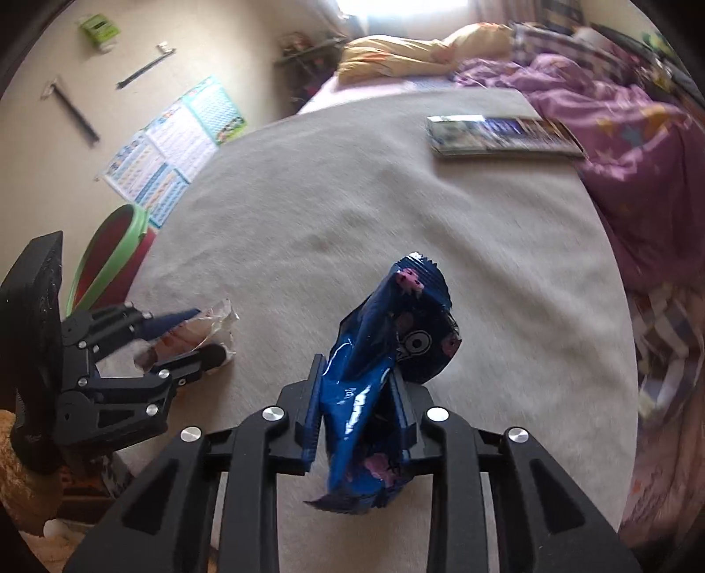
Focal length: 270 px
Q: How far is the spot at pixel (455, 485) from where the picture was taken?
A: about 4.9 centimeters
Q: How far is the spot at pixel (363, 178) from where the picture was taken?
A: about 23.2 centimeters
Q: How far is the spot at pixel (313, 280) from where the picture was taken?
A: about 19.1 centimeters
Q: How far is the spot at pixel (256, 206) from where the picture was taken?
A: about 26.8 centimeters
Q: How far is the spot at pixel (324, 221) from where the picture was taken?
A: about 21.8 centimeters
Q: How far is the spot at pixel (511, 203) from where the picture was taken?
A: about 17.2 centimeters
